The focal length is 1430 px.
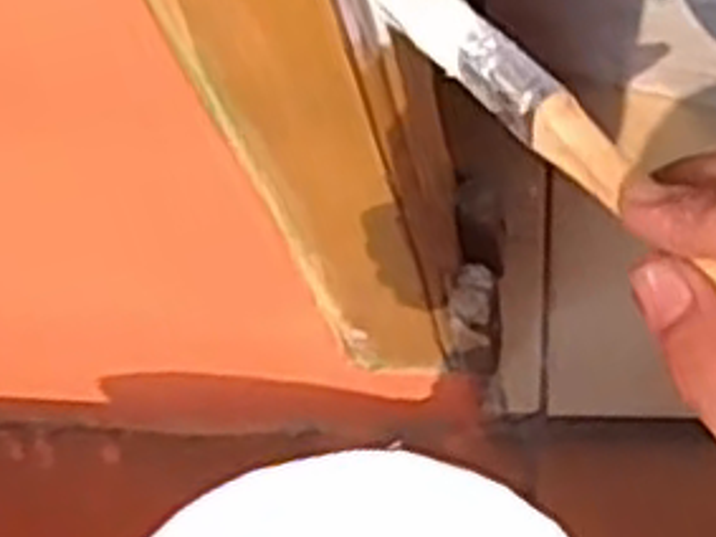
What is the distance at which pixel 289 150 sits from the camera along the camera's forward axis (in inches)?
18.48

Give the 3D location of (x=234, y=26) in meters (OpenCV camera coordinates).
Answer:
(-0.032, -0.064, 0.385)

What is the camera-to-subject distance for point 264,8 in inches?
14.75

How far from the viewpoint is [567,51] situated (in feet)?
2.748

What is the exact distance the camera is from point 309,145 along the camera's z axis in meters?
0.465

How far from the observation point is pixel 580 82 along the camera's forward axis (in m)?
0.865

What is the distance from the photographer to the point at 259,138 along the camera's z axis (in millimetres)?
459

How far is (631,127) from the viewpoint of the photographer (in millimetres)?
898

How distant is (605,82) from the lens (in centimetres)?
86.2

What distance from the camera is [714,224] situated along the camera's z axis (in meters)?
0.287
